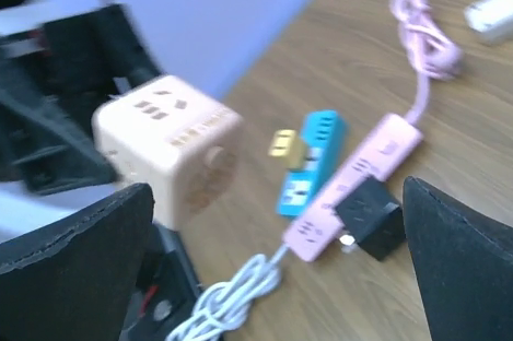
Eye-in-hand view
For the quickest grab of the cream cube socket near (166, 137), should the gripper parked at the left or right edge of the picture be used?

left

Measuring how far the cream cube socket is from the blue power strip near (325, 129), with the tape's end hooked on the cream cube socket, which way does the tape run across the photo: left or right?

right

